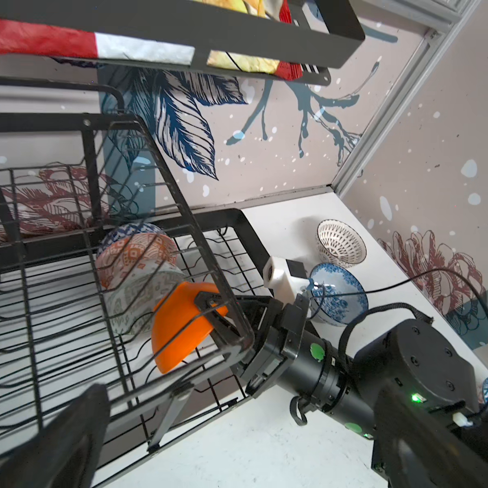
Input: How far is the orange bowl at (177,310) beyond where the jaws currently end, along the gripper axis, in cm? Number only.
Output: 16.4
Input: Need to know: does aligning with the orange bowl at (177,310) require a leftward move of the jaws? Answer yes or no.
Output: yes
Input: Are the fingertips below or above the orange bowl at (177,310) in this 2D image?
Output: below
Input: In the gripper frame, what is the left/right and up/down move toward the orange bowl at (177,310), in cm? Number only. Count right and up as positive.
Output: [-6.2, -10.4]
